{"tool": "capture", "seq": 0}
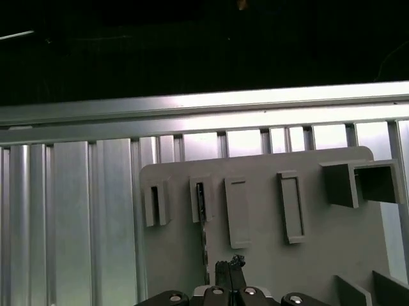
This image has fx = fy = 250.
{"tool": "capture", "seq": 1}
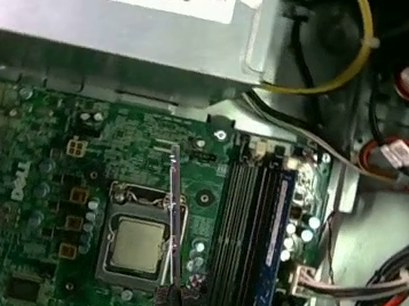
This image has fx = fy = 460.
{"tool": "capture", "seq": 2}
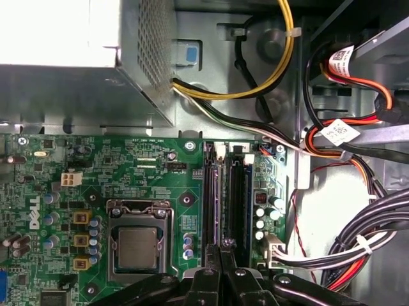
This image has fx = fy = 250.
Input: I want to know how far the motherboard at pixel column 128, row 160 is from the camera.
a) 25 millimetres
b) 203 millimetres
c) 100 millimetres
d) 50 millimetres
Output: b
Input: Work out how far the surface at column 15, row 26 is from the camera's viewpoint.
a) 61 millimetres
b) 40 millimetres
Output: a
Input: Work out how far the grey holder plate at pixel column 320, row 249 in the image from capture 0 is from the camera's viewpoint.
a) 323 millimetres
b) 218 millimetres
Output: b
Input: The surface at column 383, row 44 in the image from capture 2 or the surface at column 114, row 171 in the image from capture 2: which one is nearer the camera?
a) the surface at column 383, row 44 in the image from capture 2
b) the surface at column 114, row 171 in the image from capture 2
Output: a
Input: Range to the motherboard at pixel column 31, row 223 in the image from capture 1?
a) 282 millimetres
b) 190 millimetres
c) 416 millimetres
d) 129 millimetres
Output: a
